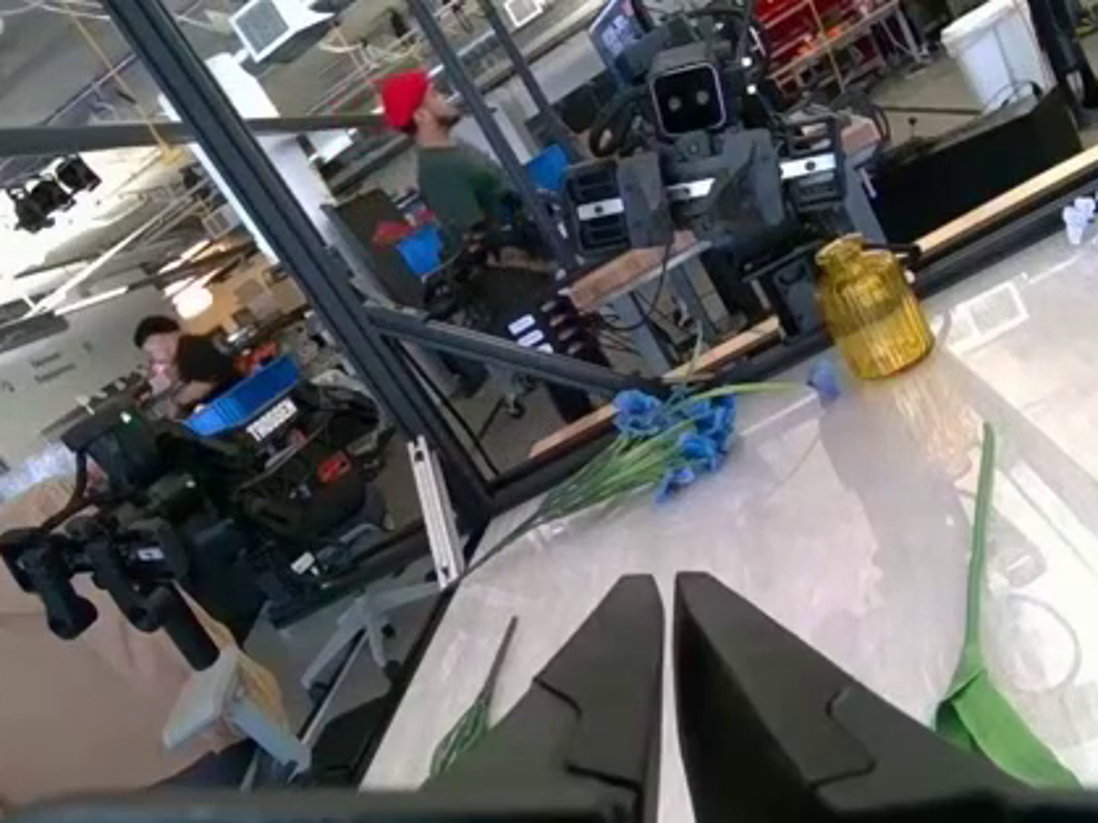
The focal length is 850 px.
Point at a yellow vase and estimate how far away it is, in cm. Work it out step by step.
Position in the image: (871, 313)
Opposite edges: (838, 239), (896, 370)
Apparent size = √((896 - 838)² + (370 - 239)²) = 143 px
Physical size ≈ 9.3 cm
Depth = focal length × physical size / apparent size = 850 × 9.3 / 143 = 55.3 cm
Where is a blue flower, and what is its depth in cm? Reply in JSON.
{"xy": [826, 370], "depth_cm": 60.5}
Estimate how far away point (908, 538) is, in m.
0.403
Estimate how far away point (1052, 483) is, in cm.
37.8
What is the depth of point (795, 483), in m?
0.507
